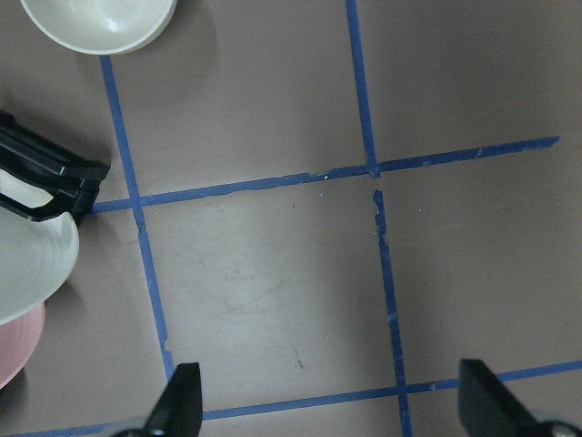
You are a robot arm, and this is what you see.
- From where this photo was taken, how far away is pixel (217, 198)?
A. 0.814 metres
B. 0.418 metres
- B. 0.418 metres
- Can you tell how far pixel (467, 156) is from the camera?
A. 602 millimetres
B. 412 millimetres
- B. 412 millimetres
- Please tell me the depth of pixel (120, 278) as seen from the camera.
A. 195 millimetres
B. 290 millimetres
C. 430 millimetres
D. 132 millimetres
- C. 430 millimetres
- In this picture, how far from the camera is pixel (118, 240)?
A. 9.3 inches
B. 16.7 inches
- B. 16.7 inches
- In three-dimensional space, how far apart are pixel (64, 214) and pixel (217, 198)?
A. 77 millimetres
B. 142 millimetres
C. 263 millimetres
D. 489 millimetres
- B. 142 millimetres
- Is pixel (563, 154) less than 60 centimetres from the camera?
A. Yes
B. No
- A. Yes
